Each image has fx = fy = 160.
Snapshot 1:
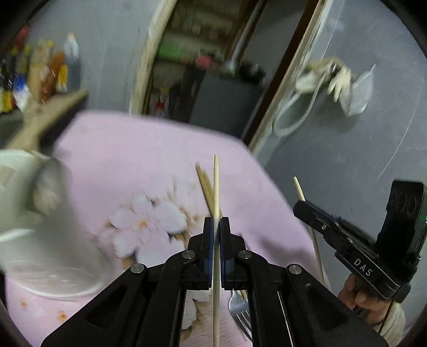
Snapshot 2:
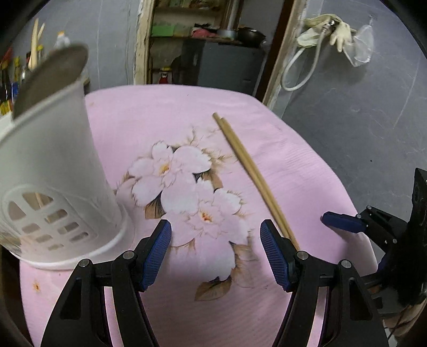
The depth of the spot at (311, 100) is 68.8 centimeters.
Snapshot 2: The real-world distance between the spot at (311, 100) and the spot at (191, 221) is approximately 89.8 centimeters.
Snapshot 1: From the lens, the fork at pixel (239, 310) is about 14.3 centimeters away.
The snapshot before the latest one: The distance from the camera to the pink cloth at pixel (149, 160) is 26.9 centimeters.
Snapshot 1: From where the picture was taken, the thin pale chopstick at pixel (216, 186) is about 14.1 centimeters away.
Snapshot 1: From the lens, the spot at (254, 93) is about 110.4 centimeters away.
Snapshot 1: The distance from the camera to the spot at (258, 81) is 106.0 centimeters.
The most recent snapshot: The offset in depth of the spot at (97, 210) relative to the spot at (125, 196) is -7.1 centimeters.
